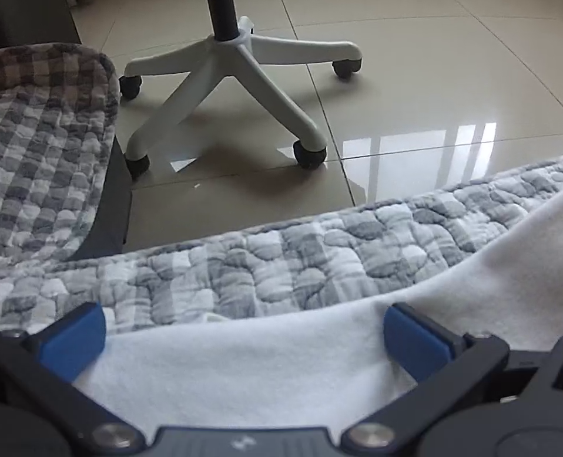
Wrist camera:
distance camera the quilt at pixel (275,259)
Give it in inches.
Somewhere near 7.7 inches.
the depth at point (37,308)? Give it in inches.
I'd estimate 7.0 inches.
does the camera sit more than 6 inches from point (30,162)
Yes
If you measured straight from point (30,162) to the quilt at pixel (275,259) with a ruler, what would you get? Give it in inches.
Roughly 10.2 inches in a straight line.
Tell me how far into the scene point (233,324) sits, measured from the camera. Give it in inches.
Somewhere near 5.7 inches.
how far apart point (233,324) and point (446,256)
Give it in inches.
Around 3.9 inches, point to point.
